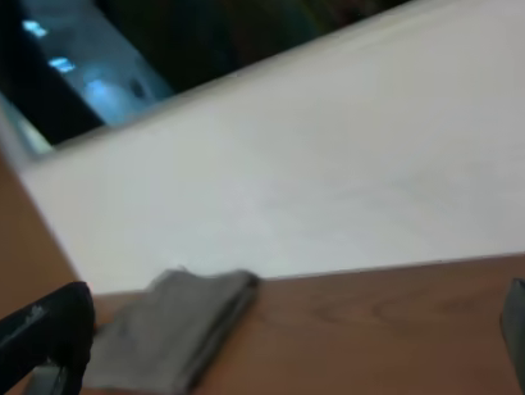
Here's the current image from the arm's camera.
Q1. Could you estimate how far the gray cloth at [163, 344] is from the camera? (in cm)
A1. 66.4 cm

